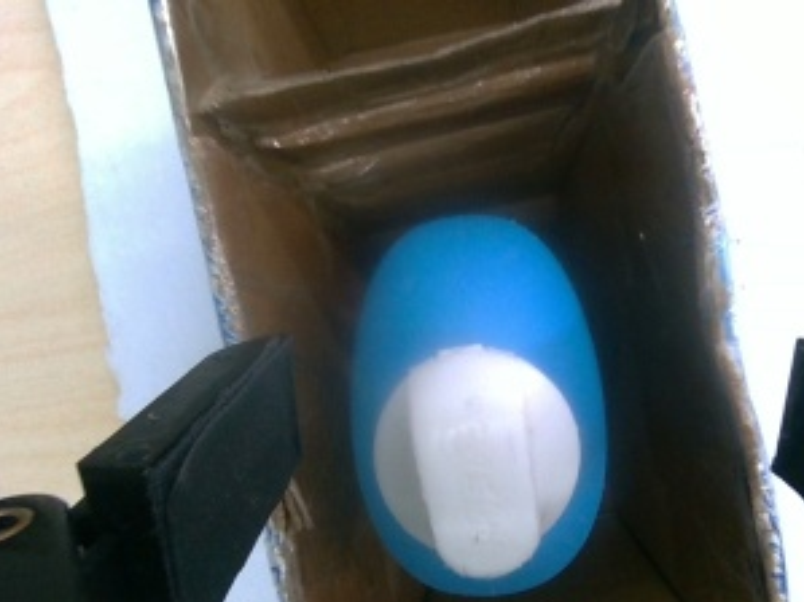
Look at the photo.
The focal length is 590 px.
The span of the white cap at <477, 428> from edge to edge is 0.032 metres.
